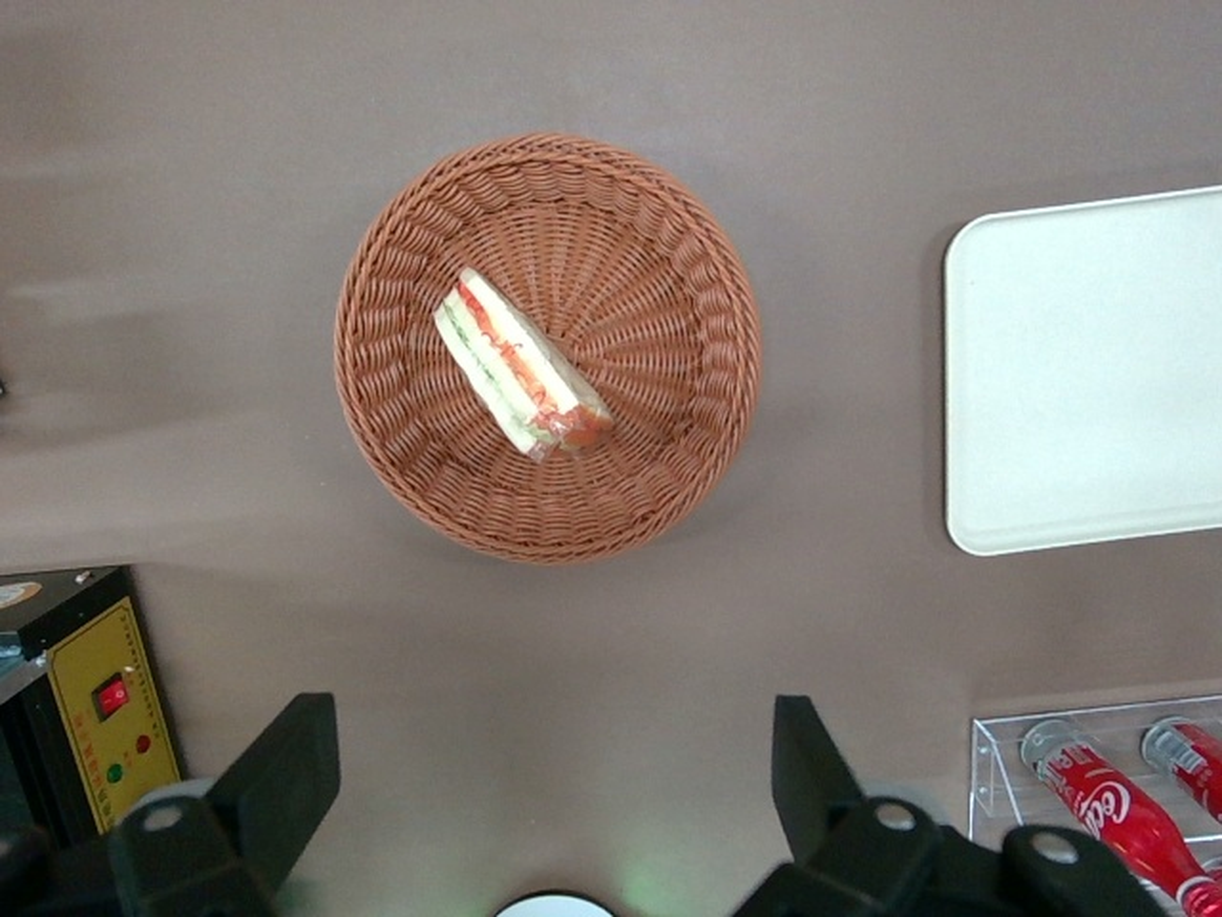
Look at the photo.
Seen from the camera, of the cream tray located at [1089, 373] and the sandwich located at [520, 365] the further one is the cream tray.
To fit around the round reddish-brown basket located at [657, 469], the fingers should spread 288 millimeters.
